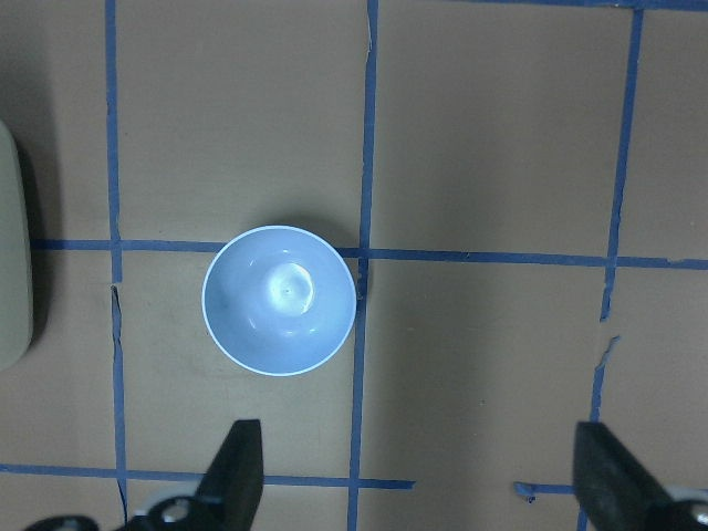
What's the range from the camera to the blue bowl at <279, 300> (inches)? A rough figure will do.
20 in
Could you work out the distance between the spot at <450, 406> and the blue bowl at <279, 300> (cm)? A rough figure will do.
20 cm
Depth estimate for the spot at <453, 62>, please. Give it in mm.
474 mm
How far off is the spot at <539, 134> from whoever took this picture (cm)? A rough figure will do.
48 cm
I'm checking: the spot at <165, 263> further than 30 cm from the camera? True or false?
true
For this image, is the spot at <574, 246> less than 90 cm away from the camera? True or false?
true
